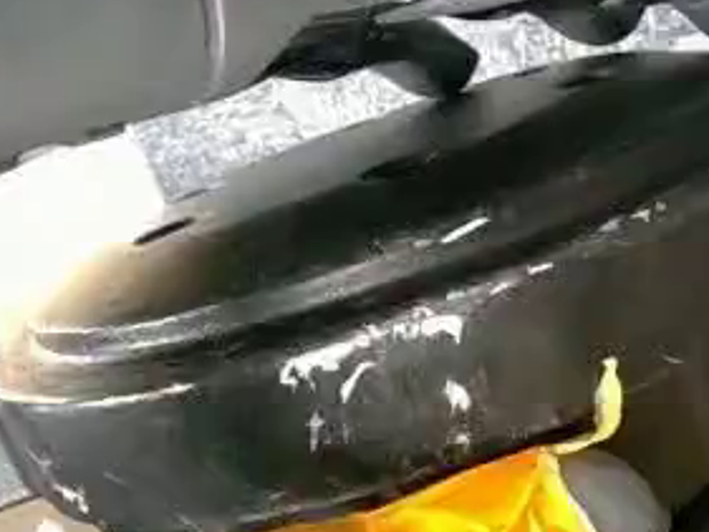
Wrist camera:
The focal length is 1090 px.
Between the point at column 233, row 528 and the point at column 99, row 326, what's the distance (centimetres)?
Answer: 2.9 centimetres
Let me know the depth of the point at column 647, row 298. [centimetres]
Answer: 11.4 centimetres
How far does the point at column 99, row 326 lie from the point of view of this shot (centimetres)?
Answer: 13.4 centimetres
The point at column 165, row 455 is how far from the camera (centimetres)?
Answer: 12.2 centimetres
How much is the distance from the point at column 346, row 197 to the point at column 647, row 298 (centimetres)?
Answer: 3.7 centimetres
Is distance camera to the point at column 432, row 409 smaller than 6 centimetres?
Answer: no
